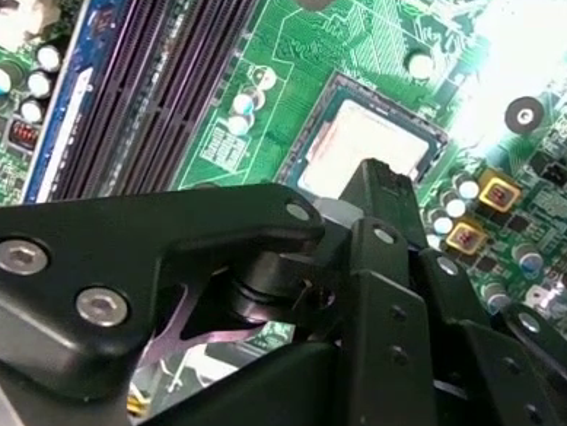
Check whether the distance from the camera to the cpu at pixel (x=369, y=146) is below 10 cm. no
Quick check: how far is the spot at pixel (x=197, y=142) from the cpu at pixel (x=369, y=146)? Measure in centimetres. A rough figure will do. 6 cm
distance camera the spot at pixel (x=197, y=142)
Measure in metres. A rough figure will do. 0.19 m
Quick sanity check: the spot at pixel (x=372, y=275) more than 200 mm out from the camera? no
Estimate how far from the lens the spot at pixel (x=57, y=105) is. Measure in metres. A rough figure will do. 0.16 m
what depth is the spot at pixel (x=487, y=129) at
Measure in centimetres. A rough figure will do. 18 cm
